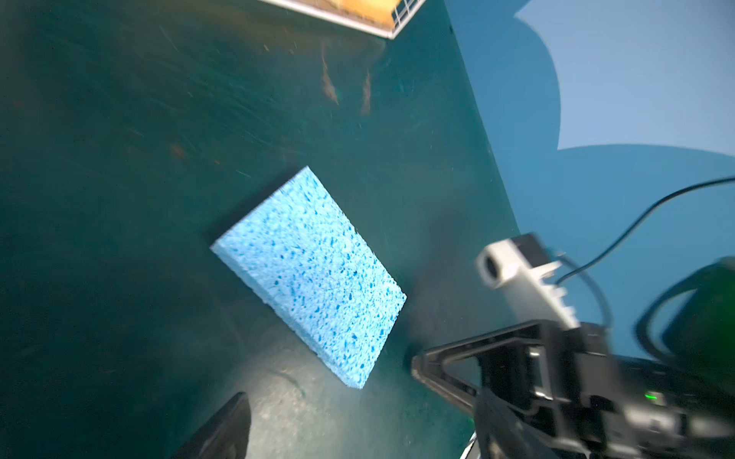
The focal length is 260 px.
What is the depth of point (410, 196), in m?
0.261
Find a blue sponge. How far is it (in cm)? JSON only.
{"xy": [294, 249], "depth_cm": 15.6}
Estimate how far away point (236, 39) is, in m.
0.171
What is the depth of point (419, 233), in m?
0.258
